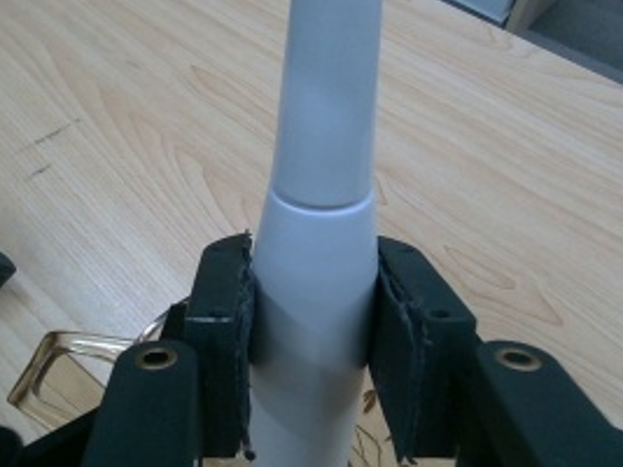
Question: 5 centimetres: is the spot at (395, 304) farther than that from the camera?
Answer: Yes

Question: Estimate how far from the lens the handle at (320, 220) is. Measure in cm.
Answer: About 8.2 centimetres

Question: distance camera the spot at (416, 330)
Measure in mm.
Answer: About 78 millimetres

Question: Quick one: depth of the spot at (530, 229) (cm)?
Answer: About 27.1 centimetres

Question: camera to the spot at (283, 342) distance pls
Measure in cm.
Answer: About 9.0 centimetres

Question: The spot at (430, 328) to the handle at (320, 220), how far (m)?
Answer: About 0.023 metres

